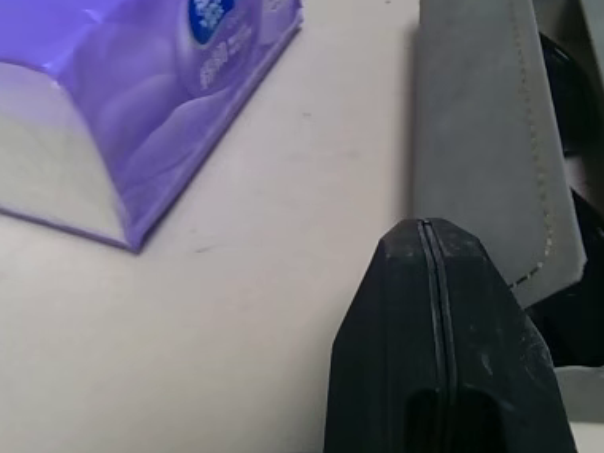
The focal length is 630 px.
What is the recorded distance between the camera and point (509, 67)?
140mm

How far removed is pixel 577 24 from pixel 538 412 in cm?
17.6

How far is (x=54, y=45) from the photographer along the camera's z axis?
0.478 ft

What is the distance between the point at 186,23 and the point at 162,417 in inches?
4.17

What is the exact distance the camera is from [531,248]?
0.113m

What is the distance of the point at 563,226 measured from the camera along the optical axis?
10.8 centimetres

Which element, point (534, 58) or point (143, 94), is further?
point (143, 94)

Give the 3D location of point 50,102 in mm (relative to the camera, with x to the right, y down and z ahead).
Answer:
(-57, -29, 150)

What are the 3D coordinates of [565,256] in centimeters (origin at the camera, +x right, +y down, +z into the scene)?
(4.6, 0.5, 10.5)

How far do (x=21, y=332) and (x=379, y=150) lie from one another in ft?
0.392

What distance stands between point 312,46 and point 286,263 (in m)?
0.109

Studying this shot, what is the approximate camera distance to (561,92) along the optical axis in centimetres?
18.7

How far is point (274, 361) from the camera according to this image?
16.4 cm

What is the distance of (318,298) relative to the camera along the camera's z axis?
175 millimetres

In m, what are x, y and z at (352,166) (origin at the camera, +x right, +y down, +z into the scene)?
(0.017, -0.020, 0.207)

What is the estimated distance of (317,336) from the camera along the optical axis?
167 mm

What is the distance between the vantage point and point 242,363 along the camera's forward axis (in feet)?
0.541

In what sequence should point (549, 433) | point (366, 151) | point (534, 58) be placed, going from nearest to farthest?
point (549, 433)
point (534, 58)
point (366, 151)

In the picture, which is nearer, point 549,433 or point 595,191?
point 549,433

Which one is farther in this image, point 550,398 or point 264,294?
point 264,294

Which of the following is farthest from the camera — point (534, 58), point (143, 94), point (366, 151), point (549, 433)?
point (366, 151)

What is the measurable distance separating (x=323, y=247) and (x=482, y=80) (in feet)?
0.222

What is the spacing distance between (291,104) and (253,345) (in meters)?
0.099
